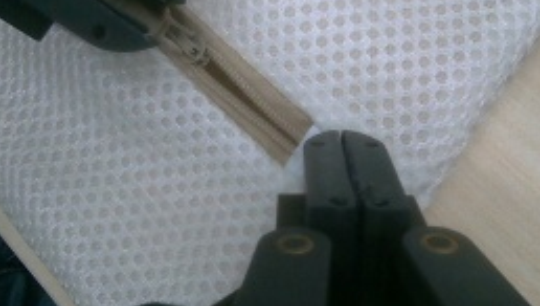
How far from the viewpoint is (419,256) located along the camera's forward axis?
0.062 m

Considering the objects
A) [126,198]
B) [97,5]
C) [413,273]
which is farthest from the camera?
[126,198]

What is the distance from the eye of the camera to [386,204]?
72mm

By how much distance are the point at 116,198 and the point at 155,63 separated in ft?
0.121

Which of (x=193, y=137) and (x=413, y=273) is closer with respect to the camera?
(x=413, y=273)

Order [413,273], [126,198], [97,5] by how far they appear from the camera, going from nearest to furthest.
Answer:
[413,273] < [97,5] < [126,198]

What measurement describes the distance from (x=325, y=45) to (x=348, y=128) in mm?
24

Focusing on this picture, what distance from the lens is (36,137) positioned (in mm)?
130

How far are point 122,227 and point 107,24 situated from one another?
0.181 ft

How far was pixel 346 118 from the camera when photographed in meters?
0.109

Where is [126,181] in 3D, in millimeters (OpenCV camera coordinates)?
(-38, 7, 123)

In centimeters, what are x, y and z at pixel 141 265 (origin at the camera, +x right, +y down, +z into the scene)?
(-3.2, 2.8, 11.6)

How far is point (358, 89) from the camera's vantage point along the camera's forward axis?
0.112 meters

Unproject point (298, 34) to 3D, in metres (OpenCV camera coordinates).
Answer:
(0.007, -0.031, 0.117)

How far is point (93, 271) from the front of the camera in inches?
4.81

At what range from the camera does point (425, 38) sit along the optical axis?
0.359ft

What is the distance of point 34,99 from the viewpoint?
131mm

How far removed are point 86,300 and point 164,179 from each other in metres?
0.036

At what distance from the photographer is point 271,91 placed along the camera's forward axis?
117 mm

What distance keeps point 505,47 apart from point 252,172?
68 mm

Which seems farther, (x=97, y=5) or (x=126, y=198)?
(x=126, y=198)

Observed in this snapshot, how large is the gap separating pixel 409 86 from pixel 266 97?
3.6 centimetres
